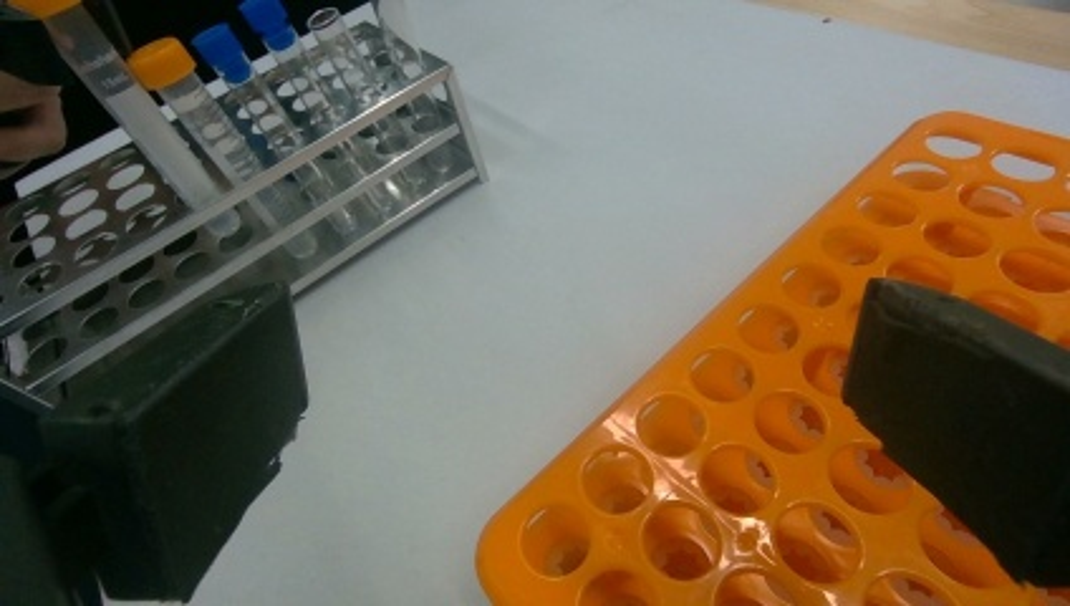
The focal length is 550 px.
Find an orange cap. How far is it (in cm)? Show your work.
Location: (162, 64)
Opposite edges: (137, 75), (186, 50)
Size in pixels = √((186 - 137)² + (75 - 50)²) = 55 px
True size ≈ 2.0 cm
Distance from the camera = focal length × true size / size in pixels = 550 × 2.0 / 55 = 20.0 cm
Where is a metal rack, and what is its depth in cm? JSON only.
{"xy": [112, 258], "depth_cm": 22.6}
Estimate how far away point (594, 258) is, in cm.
26.9
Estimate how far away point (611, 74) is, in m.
0.374
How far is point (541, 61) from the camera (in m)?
0.403
